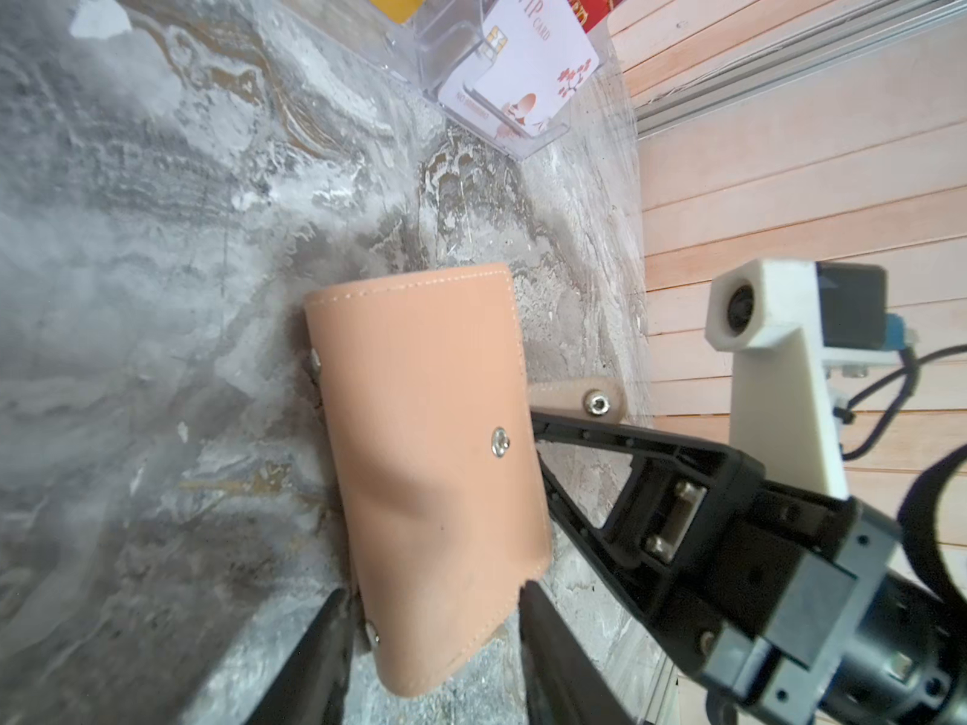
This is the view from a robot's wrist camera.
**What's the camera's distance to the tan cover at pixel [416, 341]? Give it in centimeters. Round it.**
11 cm

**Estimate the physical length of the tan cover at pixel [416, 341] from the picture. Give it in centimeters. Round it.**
10 cm

